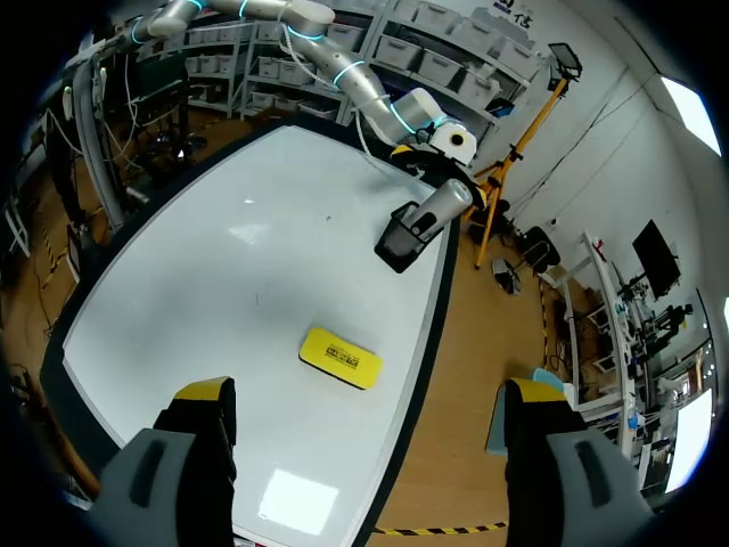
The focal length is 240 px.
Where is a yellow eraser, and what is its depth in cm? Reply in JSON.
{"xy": [337, 358], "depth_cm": 30.4}
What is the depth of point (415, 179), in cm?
66.2
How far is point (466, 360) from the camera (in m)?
1.320
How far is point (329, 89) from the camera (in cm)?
152.6
